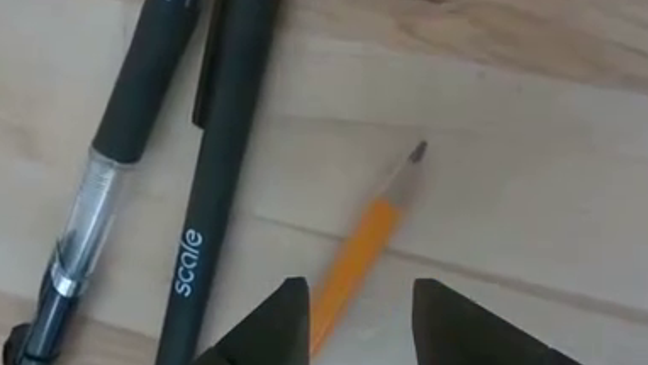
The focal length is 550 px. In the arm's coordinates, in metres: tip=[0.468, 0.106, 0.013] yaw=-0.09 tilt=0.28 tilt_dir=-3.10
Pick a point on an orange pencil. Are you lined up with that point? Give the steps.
Orange pencil: pixel (363, 252)
Spot straight below the gripper: (375, 257)
Gap right in the image ≈ -0.003 m
Gap up in the image ≈ 0.001 m
Image right, in the arm's axes = (cos(yaw), sin(yaw)) = (cos(-0.09), sin(-0.09)) = (0.996, -0.090)
Image up, in the arm's axes = (-sin(yaw), cos(yaw)) = (0.090, 0.996)
Move = gap right * image right + gap up * image up = -0.003 * (0.996, -0.090) + 0.001 * (0.090, 0.996) = (-0.003, 0.001) m
New position = tip + move = (0.468, 0.106) + (-0.003, 0.001) = (0.465, 0.107) m
Distance to move = sqrt((-0.003)^2 + 0.001^2) = 0.003 m
Lined up (within 0.02 m)? 0.003 < 0.02, so yes
